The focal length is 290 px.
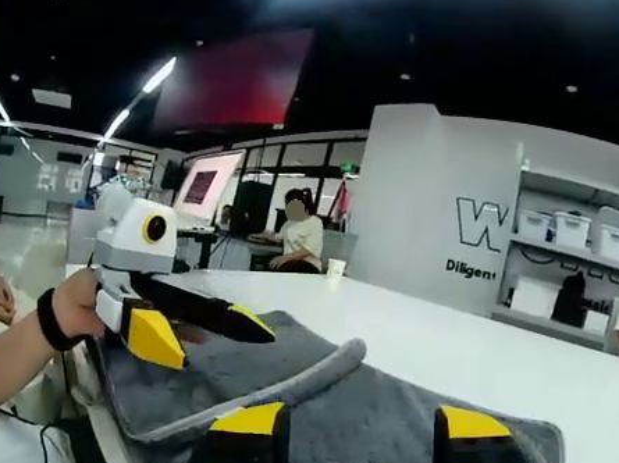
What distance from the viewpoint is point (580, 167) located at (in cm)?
185.2

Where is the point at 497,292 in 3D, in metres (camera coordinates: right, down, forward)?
(1.363, 0.415, 1.795)

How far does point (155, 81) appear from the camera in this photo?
10.264ft

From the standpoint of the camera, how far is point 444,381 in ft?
1.149

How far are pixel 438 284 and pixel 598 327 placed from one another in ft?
5.290

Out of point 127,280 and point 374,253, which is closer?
point 127,280

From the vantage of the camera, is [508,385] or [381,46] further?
[381,46]

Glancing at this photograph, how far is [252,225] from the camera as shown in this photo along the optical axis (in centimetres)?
307.6

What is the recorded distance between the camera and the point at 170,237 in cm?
25.4

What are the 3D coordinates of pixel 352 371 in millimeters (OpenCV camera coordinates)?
(52, 179, 343)

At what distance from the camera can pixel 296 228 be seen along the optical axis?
2.373 metres

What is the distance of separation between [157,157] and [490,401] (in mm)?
6488

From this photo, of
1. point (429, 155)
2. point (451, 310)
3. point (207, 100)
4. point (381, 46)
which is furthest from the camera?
point (429, 155)

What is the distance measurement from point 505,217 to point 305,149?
3.265m

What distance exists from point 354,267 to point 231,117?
8.077ft

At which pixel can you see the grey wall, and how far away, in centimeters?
(427,227), 275.5 centimeters

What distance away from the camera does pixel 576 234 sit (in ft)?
4.660

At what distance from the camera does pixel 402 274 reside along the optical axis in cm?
278.8
